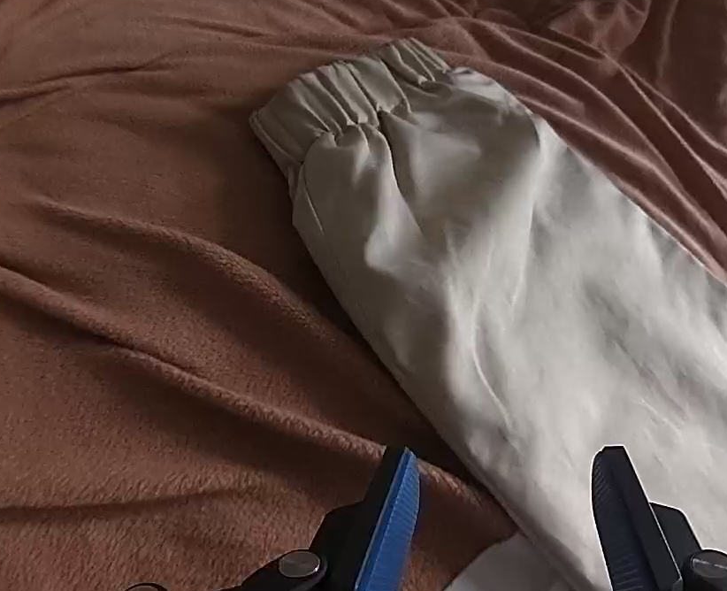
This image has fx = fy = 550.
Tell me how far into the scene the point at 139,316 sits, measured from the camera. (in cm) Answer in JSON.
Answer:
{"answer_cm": 15.4}
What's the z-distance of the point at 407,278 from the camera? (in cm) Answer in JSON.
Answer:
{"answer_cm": 16.7}
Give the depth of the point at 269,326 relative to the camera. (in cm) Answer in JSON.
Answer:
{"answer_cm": 16.6}
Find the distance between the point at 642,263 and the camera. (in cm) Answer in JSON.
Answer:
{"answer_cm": 25.1}
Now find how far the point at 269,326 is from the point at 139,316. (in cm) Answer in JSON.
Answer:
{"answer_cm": 4.1}
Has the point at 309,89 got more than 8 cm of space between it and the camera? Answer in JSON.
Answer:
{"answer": true}
